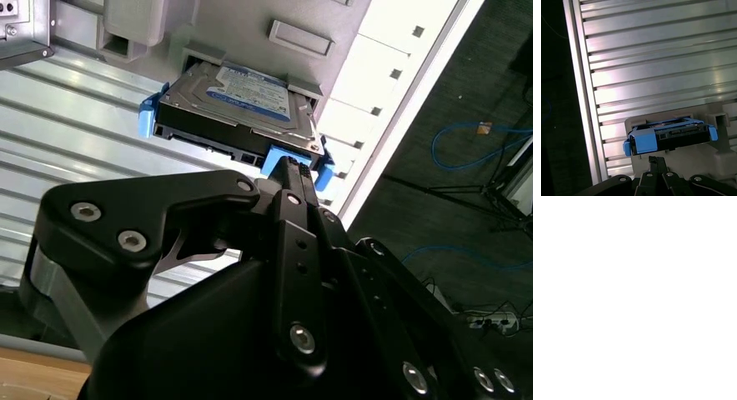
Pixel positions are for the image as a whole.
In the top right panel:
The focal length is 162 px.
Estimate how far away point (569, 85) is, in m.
1.181
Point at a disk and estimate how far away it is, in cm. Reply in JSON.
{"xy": [670, 137], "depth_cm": 20.4}
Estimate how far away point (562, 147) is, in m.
1.168
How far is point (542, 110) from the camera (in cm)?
118.0
